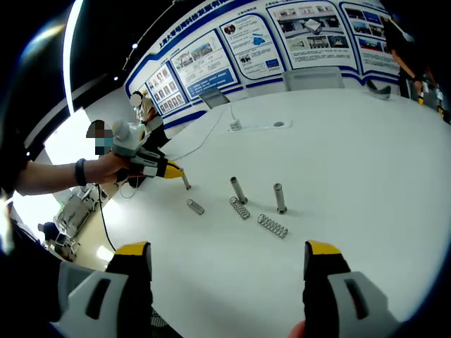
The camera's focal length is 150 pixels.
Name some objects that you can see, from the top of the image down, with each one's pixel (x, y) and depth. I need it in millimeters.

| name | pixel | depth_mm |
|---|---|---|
| blue white poster board | [204, 65] | 1985 |
| grey chair | [313, 77] | 700 |
| blue white poster board | [167, 95] | 2792 |
| grey chair | [213, 98] | 1904 |
| white power adapter | [235, 125] | 537 |
| metal pin | [233, 180] | 246 |
| metal spring | [239, 208] | 254 |
| metal pin | [282, 209] | 216 |
| metal spring | [199, 210] | 292 |
| metal spring | [263, 220] | 217 |

